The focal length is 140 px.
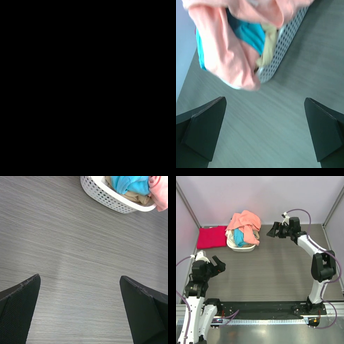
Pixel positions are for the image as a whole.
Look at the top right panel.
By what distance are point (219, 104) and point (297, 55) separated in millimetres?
251

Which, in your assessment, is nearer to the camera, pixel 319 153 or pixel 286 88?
pixel 319 153

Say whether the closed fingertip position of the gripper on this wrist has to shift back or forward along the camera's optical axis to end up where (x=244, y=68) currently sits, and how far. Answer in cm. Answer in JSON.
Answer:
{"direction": "forward", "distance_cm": 10.3}

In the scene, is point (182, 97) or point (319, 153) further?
point (182, 97)

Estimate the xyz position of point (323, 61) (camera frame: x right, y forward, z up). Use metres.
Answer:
(0.136, 0.288, 0.049)

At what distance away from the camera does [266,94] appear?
37.1cm

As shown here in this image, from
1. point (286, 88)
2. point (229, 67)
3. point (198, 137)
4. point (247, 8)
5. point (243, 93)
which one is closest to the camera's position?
point (198, 137)

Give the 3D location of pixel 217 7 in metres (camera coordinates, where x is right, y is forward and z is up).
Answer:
(-0.066, 0.216, 0.120)

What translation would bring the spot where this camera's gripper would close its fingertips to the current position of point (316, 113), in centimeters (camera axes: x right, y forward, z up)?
(4.3, -3.8, -0.7)

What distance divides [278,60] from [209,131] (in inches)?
9.96

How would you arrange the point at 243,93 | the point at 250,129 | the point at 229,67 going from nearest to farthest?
the point at 229,67
the point at 250,129
the point at 243,93

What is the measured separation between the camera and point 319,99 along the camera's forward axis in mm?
283

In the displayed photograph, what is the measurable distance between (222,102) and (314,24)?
284mm

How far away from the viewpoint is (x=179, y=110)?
2.261 ft

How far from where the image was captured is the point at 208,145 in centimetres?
10.8

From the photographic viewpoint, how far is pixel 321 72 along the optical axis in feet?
0.943

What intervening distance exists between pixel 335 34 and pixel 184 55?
0.674 m

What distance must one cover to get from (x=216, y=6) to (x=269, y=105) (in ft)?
0.812

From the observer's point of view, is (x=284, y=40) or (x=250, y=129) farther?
(x=250, y=129)

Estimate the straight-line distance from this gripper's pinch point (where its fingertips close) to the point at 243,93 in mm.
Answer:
281

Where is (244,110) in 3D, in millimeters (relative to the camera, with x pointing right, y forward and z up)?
(-47, 415, -78)

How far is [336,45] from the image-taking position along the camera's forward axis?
276mm

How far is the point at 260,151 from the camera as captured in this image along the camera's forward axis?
356 millimetres

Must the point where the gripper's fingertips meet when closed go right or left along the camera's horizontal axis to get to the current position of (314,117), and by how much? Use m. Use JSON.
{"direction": "right", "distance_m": 0.043}

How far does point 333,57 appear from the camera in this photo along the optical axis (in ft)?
0.908

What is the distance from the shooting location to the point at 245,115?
40.8cm

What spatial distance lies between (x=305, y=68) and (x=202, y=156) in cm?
27.2
